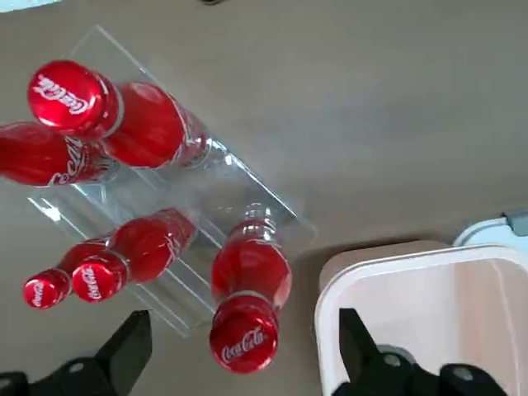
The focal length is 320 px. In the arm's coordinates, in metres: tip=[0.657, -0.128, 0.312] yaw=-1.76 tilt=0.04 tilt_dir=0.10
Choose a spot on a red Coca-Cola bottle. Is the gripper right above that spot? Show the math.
Red Coca-Cola bottle: pixel (37, 157)
Going straight down, the gripper lands at: (247, 311)
Offset right in the image ≈ -0.166 m
Offset up in the image ≈ 0.082 m
Image right, in the arm's axes = (cos(yaw), sin(yaw)) = (cos(-1.76), sin(-1.76)) = (-0.188, -0.982)
Image up, in the arm's axes = (-sin(yaw), cos(yaw)) = (0.982, -0.188)
Move = offset right · image right + offset up · image up = -0.166 · (-0.188, -0.982) + 0.082 · (0.982, -0.188) = (0.112, 0.148) m
Target = tip + move = (0.657, -0.128) + (0.112, 0.148) = (0.769, 0.020) m
Length of the move = √(0.112² + 0.148²) = 0.186 m
Lined up (within 0.02 m)? 0.186 ≥ 0.02, so no
